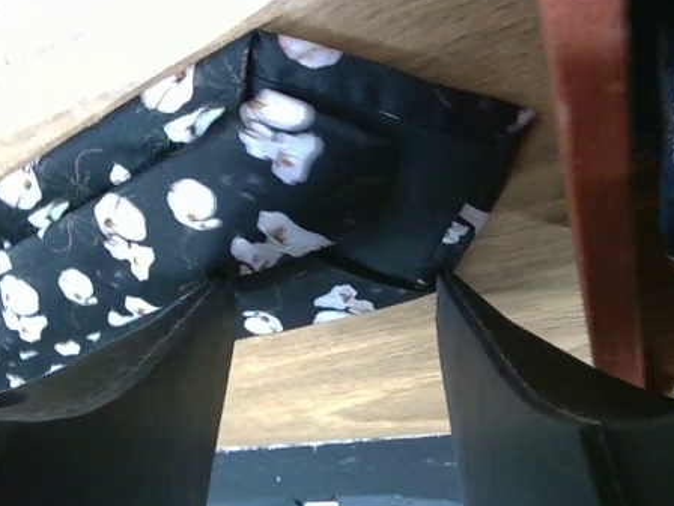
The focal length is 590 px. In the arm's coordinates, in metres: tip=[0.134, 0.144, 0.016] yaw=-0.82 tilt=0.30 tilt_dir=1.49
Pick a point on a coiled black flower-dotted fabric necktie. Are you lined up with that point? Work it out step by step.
Coiled black flower-dotted fabric necktie: at (319, 175)
Spot straight below the gripper: (335, 288)
Gap right in the picture ≈ -0.001 m
Gap up in the picture ≈ 0.035 m
Picture right, in the arm's axes = (cos(yaw), sin(yaw)) = (cos(-0.82), sin(-0.82)) = (0.682, -0.731)
Picture up, in the arm's axes = (-sin(yaw), cos(yaw)) = (0.731, 0.682)
Move = gap right × picture right + gap up × picture up = -0.001 × (0.682, -0.731) + 0.035 × (0.731, 0.682) = (0.025, 0.025) m
Goal = tip + move = (0.134, 0.144) + (0.025, 0.025) = (0.159, 0.169) m
Distance to move = √(0.025² + 0.025²) = 0.035 m
Lined up (within 0.02 m)? 0.035 ≥ 0.02, so no
